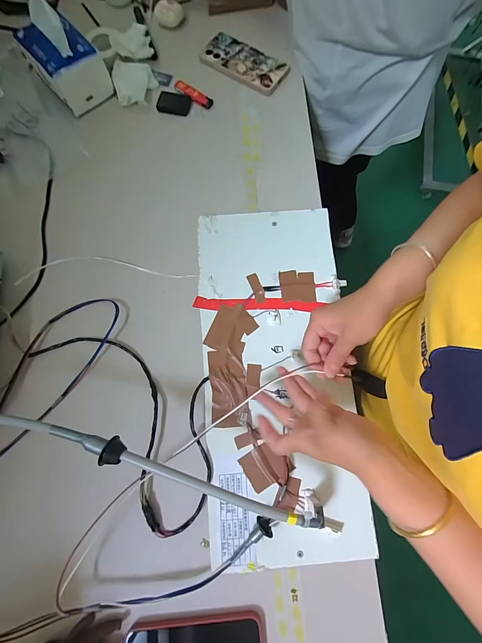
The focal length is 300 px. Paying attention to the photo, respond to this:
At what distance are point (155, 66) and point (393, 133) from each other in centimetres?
50.1

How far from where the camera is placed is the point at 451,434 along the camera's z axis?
0.191m

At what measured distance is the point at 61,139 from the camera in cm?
57.8

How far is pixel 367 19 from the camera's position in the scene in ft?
1.591

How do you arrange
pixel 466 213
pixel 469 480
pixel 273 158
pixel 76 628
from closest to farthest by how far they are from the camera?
pixel 469 480 < pixel 466 213 < pixel 76 628 < pixel 273 158

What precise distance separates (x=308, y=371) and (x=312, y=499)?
169 mm

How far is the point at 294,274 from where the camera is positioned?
1.511 feet

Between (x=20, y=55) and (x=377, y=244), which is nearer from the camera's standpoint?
(x=20, y=55)

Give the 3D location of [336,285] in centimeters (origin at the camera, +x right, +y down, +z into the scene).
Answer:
(14.6, -5.1, 44.6)

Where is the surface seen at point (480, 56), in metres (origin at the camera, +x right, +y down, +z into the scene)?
(1.367, -1.486, 1.695)

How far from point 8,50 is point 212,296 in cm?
65.5

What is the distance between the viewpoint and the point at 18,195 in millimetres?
563

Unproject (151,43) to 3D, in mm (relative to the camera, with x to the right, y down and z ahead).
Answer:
(-163, -518, 610)

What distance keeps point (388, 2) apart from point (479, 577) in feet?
2.374

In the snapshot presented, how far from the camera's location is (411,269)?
0.331 meters

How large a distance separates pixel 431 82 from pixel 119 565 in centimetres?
96.2

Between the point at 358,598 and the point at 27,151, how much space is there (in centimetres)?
93.4

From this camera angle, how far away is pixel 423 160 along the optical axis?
1.776 m

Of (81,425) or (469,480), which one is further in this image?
(81,425)

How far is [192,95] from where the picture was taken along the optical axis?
58.4 centimetres

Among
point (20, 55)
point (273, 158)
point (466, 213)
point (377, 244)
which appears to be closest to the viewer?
point (466, 213)

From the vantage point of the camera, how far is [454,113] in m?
1.749

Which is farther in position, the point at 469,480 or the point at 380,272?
the point at 380,272
